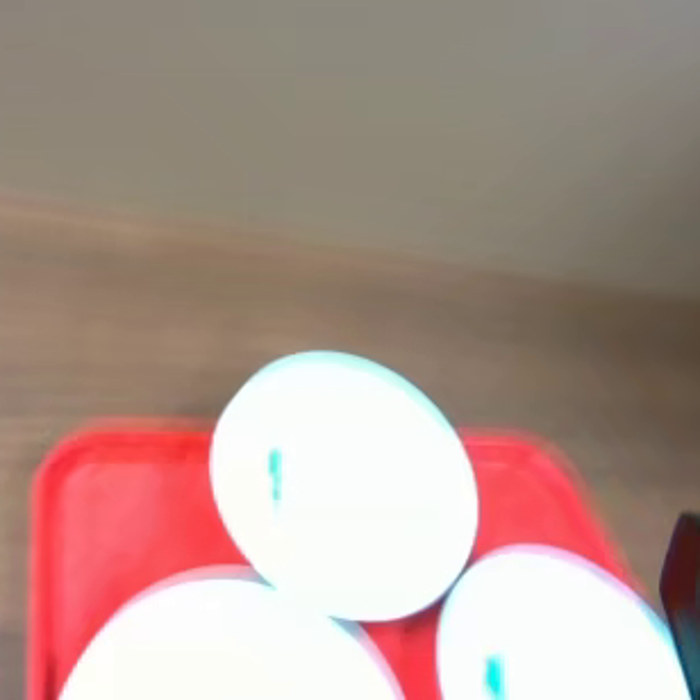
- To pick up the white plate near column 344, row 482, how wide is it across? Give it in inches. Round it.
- Looks like 7 inches.
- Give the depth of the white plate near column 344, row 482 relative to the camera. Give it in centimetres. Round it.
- Maybe 51 centimetres.
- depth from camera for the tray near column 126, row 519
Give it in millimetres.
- 449 millimetres, roughly.
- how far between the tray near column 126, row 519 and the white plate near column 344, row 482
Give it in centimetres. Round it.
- I'd say 15 centimetres.
